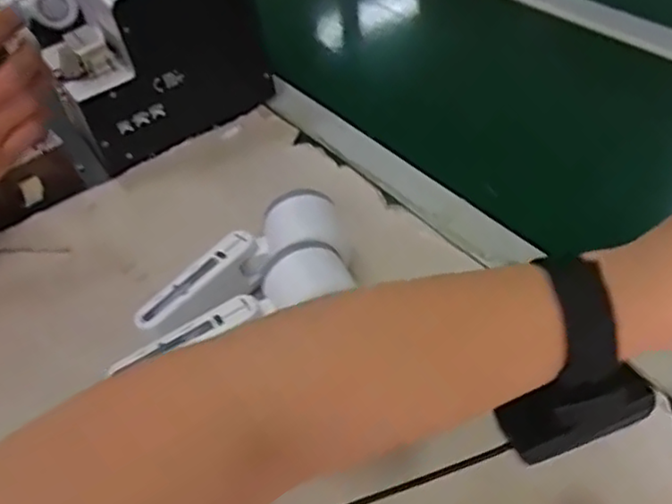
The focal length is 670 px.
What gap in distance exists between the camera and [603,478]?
1.202 ft

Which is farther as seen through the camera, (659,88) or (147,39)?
(659,88)

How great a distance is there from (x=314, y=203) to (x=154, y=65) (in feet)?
0.677

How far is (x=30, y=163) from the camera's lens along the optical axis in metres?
0.585

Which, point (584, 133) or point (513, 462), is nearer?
point (513, 462)

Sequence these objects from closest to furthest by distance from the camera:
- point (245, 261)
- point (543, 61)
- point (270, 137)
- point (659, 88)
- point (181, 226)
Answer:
point (245, 261) < point (181, 226) < point (270, 137) < point (659, 88) < point (543, 61)

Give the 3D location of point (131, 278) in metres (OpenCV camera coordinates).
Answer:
(-0.158, 0.022, 0.523)

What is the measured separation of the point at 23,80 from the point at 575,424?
427 millimetres

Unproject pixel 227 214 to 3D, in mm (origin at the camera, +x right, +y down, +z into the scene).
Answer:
(-89, -30, 557)

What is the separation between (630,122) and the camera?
4.161 ft

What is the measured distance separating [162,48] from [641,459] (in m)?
0.482

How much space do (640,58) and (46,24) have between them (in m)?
0.993

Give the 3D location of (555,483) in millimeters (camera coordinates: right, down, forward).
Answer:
(125, 132, 369)

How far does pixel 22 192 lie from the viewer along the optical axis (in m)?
0.578

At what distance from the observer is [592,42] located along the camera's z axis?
1.295 meters

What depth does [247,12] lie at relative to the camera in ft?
2.030

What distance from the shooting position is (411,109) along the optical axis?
4.600 feet

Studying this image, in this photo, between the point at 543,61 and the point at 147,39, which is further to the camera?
the point at 543,61

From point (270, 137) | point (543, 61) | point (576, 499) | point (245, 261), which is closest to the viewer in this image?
point (576, 499)

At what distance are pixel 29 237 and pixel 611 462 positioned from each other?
18.65 inches

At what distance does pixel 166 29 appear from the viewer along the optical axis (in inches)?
22.87

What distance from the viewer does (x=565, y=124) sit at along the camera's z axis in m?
1.341

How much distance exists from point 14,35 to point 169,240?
0.575 feet
